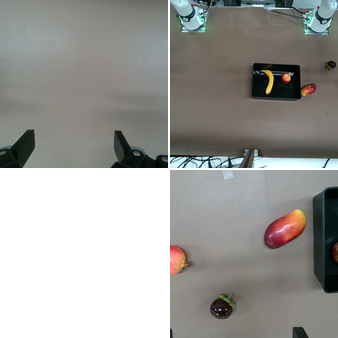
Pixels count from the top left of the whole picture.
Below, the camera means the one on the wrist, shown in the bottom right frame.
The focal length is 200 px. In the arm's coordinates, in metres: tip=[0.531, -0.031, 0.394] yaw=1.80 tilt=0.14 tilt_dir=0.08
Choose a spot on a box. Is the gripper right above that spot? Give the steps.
Box: at (318, 243)
Spot straight below the gripper: (245, 245)
Error right in the picture ~ 0.182 m
Error up in the picture ~ 0.010 m
Picture right, in the arm's axes = (cos(yaw), sin(yaw)) = (cos(1.80), sin(1.80)) = (-0.227, 0.974)
Picture up, in the arm's axes = (-sin(yaw), cos(yaw)) = (-0.974, -0.227)
Move = error right * picture right + error up * picture up = 0.182 * (-0.227, 0.974) + 0.010 * (-0.974, -0.227) = (-0.051, 0.175) m
Goal = tip + move = (0.531, -0.031) + (-0.051, 0.175) = (0.480, 0.144) m
Distance to move = sqrt((-0.051)**2 + 0.175**2) = 0.182 m
Lined up (within 0.02 m)? 0.182 >= 0.02, so no
